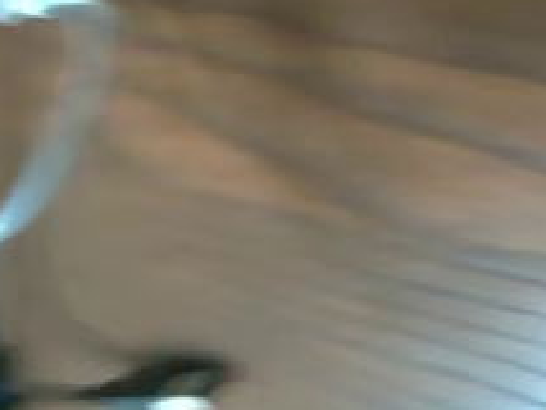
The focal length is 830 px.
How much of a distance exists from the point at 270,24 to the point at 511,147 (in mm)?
61

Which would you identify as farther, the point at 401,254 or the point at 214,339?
the point at 214,339

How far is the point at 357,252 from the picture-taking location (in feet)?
0.558

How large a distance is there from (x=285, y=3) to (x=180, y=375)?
0.327 ft

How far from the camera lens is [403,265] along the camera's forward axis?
0.163m

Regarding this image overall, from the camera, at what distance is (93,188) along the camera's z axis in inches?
9.15

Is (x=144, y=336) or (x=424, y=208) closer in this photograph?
(x=424, y=208)

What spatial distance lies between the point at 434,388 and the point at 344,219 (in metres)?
0.038

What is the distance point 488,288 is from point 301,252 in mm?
45

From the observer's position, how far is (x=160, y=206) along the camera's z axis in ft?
0.697

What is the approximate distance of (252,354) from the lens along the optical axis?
19.6cm

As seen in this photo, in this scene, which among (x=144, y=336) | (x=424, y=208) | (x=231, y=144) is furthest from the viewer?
(x=144, y=336)

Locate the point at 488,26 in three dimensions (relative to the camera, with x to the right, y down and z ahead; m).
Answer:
(0.037, -0.031, 0.143)

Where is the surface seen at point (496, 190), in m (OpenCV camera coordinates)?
(0.040, -0.002, 0.147)

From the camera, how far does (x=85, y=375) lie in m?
0.249

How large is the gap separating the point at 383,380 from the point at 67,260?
0.373 ft

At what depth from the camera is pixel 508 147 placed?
144mm

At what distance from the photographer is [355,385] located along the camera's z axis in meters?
0.176

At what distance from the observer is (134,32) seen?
21.1 cm

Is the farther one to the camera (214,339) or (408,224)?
(214,339)

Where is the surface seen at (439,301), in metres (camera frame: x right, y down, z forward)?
(0.032, 0.018, 0.158)

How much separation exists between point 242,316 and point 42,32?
0.105 meters

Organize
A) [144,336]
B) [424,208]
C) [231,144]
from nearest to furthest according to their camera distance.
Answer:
[424,208] < [231,144] < [144,336]
